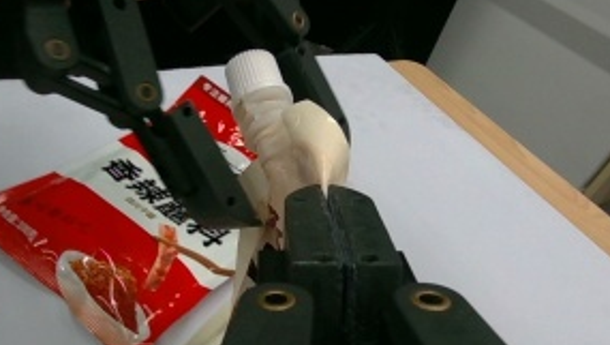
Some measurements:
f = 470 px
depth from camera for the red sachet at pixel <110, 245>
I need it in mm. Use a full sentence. The camera is 275 millimeters from the red sachet at pixel <110, 245>.
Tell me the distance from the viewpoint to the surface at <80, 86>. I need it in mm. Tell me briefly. About 120 millimeters from the camera.
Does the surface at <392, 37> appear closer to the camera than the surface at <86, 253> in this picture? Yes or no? no
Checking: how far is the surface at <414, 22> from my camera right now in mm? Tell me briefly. It's roughly 1586 millimeters from the lens.
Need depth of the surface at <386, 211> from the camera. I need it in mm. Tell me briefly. Roughly 382 millimeters from the viewpoint.
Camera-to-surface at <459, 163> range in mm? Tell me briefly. Around 455 millimeters.
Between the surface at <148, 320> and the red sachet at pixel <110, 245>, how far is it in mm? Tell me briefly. I get 55 millimeters.
